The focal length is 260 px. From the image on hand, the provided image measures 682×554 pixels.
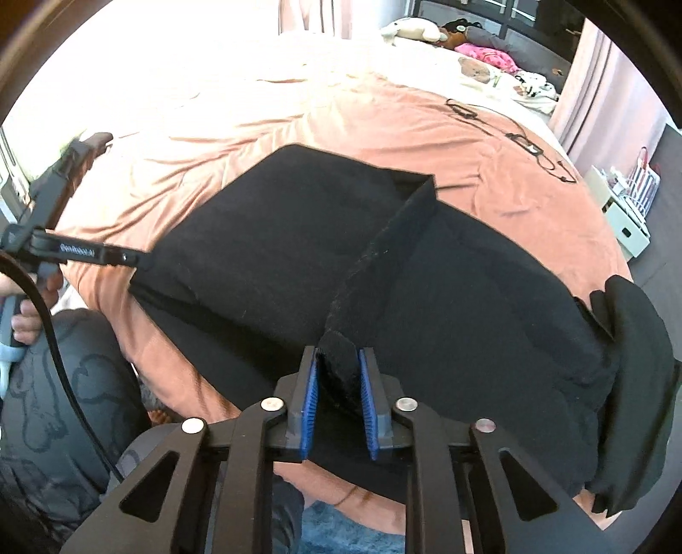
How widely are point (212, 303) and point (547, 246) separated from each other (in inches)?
16.68

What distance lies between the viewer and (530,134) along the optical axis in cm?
54.7

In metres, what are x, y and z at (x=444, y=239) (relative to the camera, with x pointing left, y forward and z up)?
(-0.090, 0.215, 0.042)

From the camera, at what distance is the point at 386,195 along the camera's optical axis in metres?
0.230

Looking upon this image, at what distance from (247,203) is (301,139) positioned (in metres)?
0.221

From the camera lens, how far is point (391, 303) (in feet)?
0.590

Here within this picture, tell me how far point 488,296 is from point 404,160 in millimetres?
262

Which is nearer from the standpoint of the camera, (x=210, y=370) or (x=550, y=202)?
(x=210, y=370)

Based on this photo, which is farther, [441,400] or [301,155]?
[301,155]

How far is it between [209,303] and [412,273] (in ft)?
0.478

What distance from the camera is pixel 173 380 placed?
167mm

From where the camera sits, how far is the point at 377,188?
0.235m

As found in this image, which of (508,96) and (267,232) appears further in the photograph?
(508,96)

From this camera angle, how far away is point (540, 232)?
318 mm

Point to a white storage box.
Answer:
(623, 214)

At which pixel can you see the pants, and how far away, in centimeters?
[468, 298], 18.7 centimeters

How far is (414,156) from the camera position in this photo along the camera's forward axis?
1.217ft

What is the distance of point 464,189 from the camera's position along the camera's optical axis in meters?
0.342

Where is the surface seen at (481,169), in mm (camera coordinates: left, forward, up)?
(-238, 376, 200)
